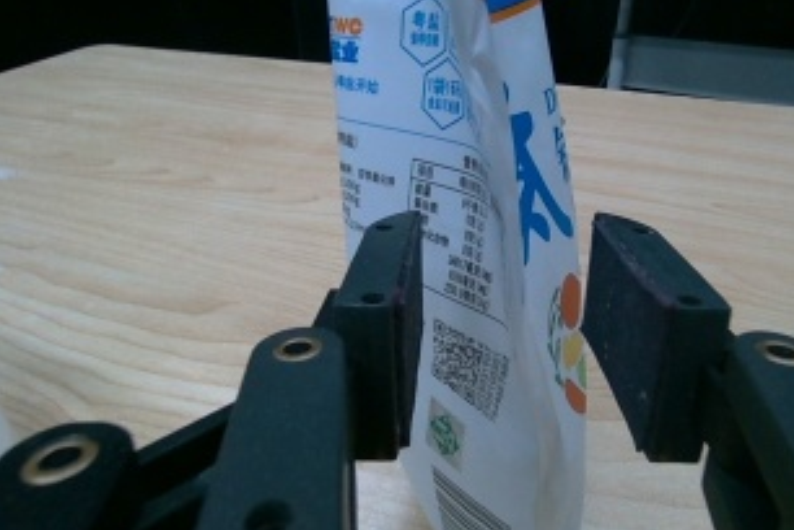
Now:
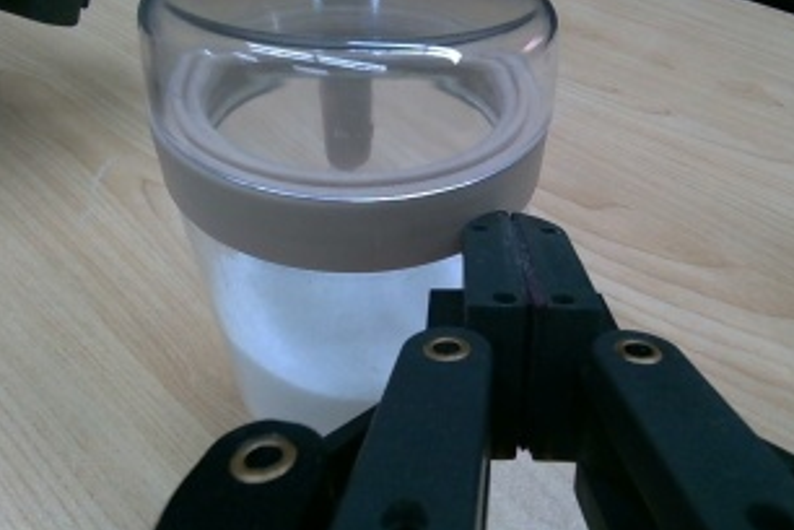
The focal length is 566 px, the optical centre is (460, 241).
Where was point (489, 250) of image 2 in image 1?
on the gripper
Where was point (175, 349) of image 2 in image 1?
out of view
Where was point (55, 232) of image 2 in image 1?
out of view
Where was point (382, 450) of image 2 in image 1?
on the gripper
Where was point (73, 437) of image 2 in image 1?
out of view
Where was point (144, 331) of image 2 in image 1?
out of view
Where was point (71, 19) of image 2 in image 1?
out of view
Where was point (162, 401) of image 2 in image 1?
out of view
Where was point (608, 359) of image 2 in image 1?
on the gripper
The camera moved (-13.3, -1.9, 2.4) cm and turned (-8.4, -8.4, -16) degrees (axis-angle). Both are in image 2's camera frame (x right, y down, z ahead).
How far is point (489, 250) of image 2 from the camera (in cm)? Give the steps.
Same point in image 1: it moves with the camera, so can't triangulate
Depth by eye ≈ 9.2 cm
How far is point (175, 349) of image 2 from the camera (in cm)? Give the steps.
Same point in image 1: out of view, so can't triangulate
Depth by eye ≈ 17.1 cm
